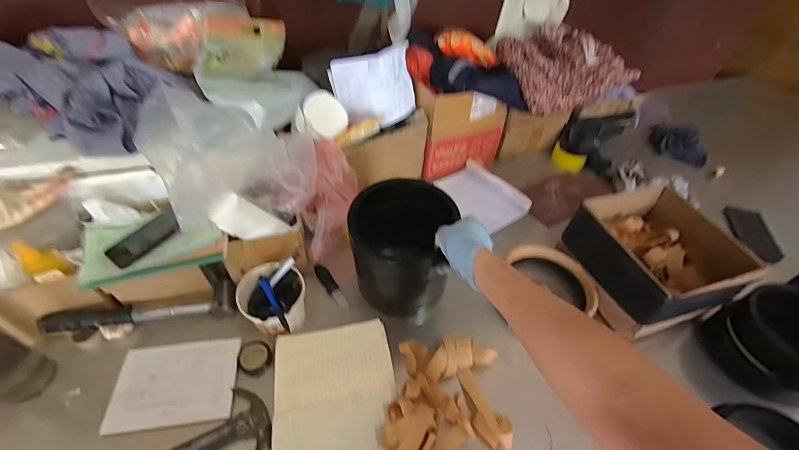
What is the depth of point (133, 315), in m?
0.590
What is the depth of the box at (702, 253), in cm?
70.3
